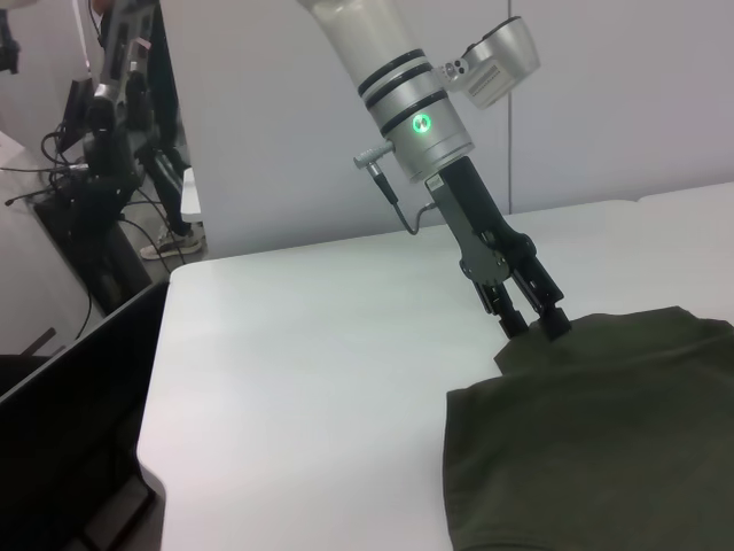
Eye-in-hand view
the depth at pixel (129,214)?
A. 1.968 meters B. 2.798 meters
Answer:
A. 1.968 meters
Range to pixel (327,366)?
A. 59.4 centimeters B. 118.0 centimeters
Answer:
A. 59.4 centimeters
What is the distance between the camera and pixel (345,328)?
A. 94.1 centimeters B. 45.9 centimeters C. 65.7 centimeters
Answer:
C. 65.7 centimeters
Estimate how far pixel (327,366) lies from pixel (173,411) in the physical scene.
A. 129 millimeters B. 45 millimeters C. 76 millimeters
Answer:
A. 129 millimeters
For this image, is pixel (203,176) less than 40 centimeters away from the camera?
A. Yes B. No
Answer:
B. No
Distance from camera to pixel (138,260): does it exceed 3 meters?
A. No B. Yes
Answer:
A. No
